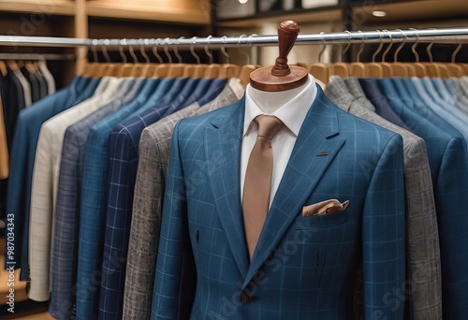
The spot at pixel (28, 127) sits 9.1 feet from the camera.
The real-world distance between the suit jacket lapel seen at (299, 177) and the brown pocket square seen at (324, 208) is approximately 0.3 feet.
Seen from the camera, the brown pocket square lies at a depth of 6.0 feet.
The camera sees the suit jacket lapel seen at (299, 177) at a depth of 6.1 feet.
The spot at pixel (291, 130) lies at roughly 6.3 feet from the camera.
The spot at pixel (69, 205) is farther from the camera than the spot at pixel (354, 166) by 2.1 feet.
